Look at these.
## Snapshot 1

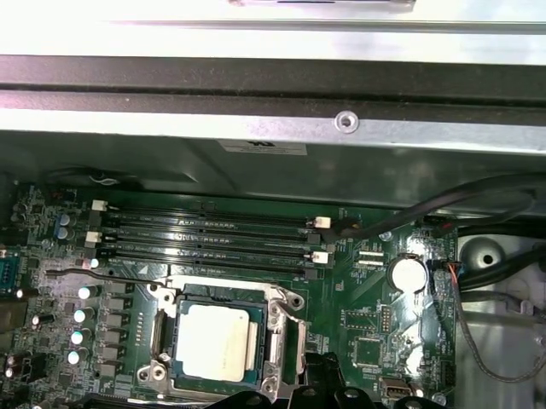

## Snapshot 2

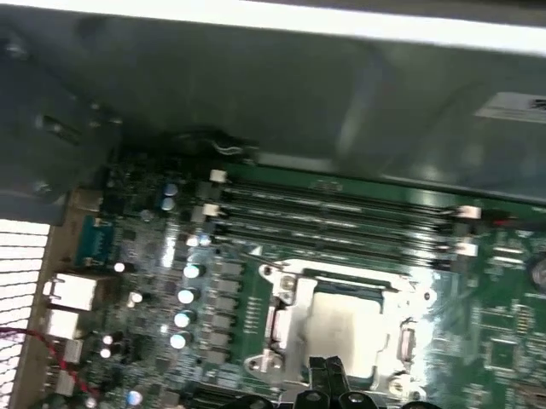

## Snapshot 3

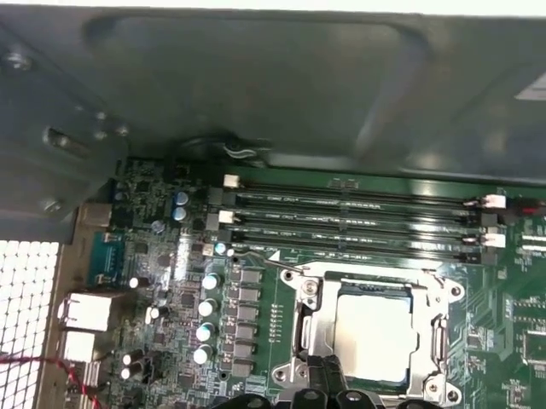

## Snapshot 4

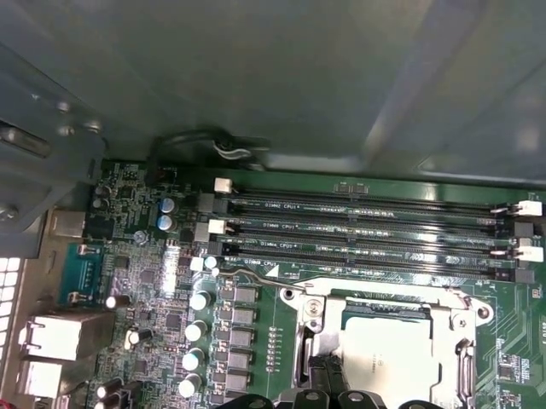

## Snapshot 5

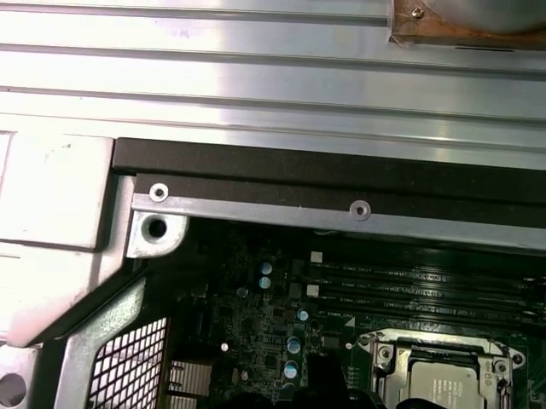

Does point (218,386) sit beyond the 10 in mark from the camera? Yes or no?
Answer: No.
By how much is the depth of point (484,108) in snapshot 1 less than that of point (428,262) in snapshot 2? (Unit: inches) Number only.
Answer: 4.9
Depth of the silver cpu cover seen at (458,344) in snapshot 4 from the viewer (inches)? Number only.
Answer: 7.2
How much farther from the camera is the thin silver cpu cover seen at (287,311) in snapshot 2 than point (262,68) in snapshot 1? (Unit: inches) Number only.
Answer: 4.8
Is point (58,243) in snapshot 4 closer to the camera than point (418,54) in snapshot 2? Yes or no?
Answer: No.
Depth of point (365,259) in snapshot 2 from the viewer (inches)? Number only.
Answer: 7.9
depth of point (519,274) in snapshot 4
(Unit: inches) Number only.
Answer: 7.5
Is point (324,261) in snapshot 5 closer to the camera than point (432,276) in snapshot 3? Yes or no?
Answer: No.
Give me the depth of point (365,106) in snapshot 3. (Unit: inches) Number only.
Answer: 4.9
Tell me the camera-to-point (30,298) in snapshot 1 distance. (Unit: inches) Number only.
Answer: 9.0
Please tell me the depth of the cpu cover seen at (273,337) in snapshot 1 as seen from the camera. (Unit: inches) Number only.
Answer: 8.0
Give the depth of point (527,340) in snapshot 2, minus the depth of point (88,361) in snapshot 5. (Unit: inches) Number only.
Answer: 3.5
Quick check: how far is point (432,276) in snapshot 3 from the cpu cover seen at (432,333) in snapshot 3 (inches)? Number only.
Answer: 1.2
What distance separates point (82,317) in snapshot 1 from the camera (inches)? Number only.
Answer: 8.4
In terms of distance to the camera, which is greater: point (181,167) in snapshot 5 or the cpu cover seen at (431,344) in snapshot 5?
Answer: cpu cover seen at (431,344) in snapshot 5
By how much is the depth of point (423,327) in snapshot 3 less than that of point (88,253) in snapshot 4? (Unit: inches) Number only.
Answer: 1.3
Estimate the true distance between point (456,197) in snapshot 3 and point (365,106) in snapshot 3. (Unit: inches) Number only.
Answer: 4.1
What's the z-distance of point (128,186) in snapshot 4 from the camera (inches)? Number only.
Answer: 8.7
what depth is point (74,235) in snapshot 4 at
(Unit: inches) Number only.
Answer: 8.4
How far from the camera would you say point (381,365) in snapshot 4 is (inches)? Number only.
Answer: 7.1
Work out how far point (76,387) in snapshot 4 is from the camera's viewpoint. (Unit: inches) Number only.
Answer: 7.8
